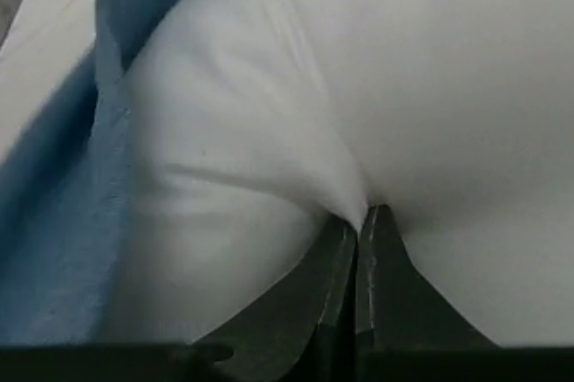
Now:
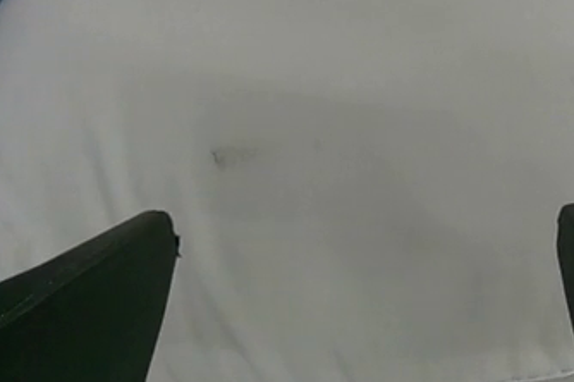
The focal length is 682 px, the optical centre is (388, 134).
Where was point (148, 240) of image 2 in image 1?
on the gripper
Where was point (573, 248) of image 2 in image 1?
on the gripper
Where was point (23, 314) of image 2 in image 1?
on the gripper
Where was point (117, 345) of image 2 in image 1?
on the gripper
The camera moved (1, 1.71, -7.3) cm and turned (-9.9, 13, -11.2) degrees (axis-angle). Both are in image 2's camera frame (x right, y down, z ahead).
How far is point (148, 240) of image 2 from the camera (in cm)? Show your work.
In image 1: it moves with the camera, so can't triangulate
Estimated depth ≈ 13.3 cm
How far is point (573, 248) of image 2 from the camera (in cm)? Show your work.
In image 1: it moves with the camera, so can't triangulate
Estimated depth ≈ 13.9 cm
